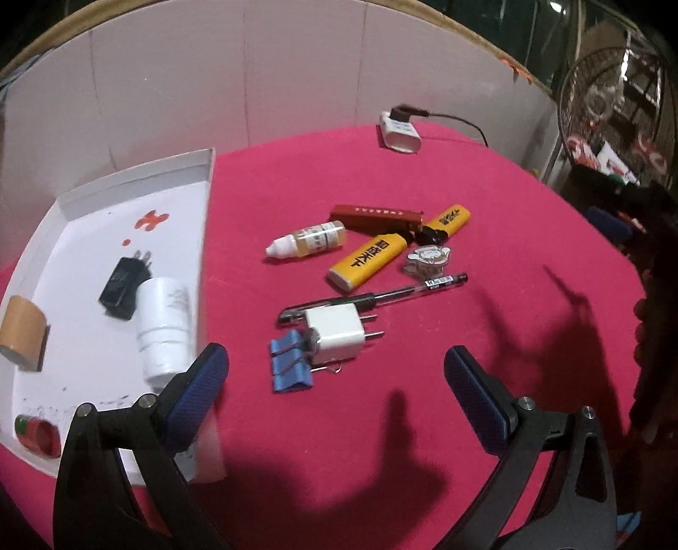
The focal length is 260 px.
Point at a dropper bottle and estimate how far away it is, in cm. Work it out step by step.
Pixel: (307, 244)
Opposite edges: (265, 253), (345, 231)
Apparent size = √((345 - 265)² + (253 - 231)²) = 83 px
Physical size ≈ 6.2 cm
Depth = focal length × physical size / apparent size = 260 × 6.2 / 83 = 19.4 cm
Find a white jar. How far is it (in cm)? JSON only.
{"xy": [163, 326], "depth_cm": 11.4}
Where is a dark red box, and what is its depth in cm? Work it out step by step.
Pixel: (377, 216)
Opposite edges: (328, 218), (423, 225)
Apparent size = √((423 - 328)² + (225 - 218)²) = 95 px
Physical size ≈ 8.0 cm
Depth = focal length × physical size / apparent size = 260 × 8.0 / 95 = 21.9 cm
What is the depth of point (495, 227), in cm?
24.9
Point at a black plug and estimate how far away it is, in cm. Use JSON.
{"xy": [123, 286], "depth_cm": 14.2}
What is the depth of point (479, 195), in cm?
29.1
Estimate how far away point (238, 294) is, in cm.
17.3
